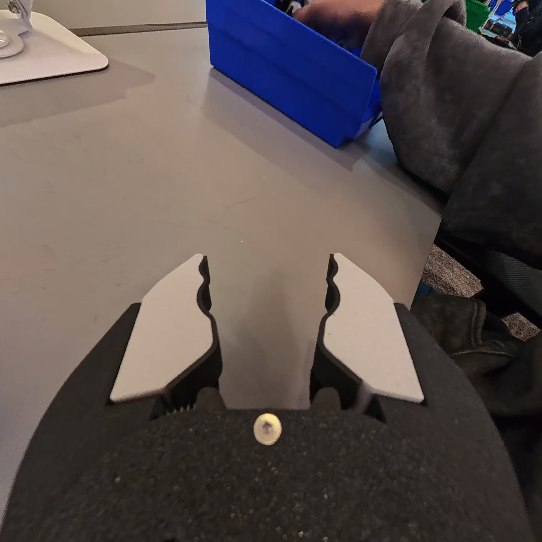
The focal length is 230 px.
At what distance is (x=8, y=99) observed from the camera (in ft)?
0.785

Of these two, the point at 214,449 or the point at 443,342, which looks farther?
the point at 443,342

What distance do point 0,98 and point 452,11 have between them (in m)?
0.503

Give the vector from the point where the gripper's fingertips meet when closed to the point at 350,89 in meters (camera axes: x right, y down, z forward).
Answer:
(0.100, -0.218, 0.141)

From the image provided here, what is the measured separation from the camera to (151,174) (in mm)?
235

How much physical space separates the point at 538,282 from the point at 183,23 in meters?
0.754

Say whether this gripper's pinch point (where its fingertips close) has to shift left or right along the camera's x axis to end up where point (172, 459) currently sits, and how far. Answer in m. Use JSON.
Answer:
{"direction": "left", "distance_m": 0.018}

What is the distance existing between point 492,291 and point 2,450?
0.537 m

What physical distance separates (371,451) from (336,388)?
0.024 metres

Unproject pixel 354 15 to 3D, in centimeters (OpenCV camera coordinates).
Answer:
(11.4, -34.8, 30.9)

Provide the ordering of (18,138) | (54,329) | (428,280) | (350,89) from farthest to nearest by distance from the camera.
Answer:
(428,280)
(350,89)
(18,138)
(54,329)

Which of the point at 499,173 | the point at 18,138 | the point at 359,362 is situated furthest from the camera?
the point at 499,173

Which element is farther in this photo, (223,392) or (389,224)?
(389,224)

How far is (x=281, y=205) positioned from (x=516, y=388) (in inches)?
11.65

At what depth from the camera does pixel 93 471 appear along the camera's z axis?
0.044 m

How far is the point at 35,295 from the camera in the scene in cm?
15.6

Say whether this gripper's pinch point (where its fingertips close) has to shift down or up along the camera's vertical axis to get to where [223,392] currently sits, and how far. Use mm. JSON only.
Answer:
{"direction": "down", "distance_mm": 92}

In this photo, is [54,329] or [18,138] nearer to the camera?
[54,329]

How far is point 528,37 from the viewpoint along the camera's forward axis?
213.4 centimetres

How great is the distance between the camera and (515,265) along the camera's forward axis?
320 millimetres

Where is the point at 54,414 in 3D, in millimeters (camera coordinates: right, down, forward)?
(-52, 35, 55)

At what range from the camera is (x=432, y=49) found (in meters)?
0.261

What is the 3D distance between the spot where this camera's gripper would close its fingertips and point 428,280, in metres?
1.453

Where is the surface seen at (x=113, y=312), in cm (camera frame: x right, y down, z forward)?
(-11.2, 3.0, 16.2)

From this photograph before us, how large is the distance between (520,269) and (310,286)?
0.328 meters

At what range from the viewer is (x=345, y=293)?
9.4cm

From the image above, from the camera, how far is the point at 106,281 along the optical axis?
0.172 m
